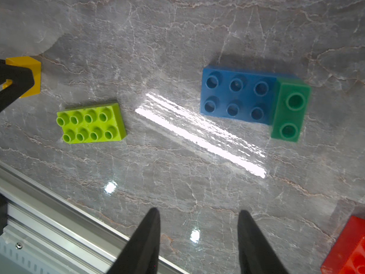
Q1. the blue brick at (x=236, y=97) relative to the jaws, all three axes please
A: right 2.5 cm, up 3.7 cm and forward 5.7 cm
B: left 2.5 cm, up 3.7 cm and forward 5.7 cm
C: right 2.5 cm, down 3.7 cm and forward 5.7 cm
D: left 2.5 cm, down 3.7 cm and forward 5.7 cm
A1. A

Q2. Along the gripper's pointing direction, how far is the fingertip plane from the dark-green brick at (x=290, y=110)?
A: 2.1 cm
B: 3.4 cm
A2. B

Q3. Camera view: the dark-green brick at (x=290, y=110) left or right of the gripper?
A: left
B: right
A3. B

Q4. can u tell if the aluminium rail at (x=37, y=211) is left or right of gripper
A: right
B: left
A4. B

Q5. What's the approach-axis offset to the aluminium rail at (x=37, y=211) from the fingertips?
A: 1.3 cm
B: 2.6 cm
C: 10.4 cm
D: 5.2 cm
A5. C

